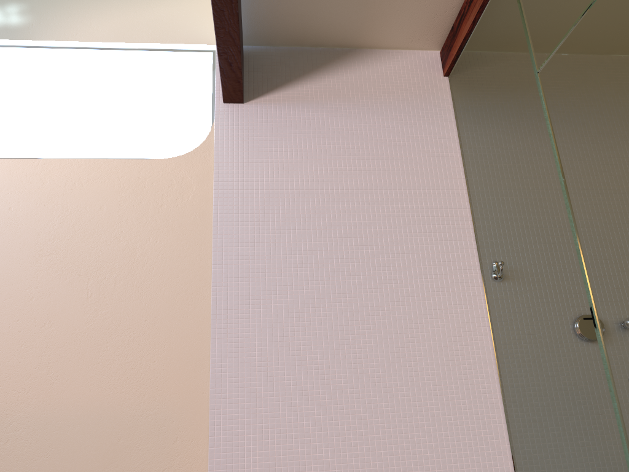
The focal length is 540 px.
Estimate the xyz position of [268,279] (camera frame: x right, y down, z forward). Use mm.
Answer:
(-179, 85, 2098)

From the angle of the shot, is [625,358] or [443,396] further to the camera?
[443,396]

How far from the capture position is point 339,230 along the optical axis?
2.20 metres

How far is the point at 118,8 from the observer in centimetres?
255

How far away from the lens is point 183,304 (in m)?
2.04

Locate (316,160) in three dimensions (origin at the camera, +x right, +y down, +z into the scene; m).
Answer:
(0.01, -0.42, 2.32)

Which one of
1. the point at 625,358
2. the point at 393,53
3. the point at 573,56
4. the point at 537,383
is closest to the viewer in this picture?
the point at 625,358

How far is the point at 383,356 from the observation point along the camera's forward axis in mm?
2041

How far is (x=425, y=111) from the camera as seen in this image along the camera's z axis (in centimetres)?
247

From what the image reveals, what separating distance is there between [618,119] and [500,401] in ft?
3.64

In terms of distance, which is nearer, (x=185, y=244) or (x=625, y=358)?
(x=625, y=358)

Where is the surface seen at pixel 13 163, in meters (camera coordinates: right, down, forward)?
(-1.21, -0.38, 2.19)

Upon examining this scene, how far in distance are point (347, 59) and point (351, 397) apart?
154 centimetres

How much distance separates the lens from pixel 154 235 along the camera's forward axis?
6.98 ft

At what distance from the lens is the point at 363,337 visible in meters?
2.06

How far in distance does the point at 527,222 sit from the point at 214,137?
51.4 inches

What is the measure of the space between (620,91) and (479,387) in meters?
1.14

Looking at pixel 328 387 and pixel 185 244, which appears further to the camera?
pixel 185 244

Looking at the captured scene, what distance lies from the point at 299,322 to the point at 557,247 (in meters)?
0.93

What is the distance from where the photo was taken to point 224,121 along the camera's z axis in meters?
2.35

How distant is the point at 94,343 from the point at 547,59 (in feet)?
5.90

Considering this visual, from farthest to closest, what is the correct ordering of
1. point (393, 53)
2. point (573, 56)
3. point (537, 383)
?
point (393, 53), point (537, 383), point (573, 56)

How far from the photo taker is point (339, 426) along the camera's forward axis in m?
1.95
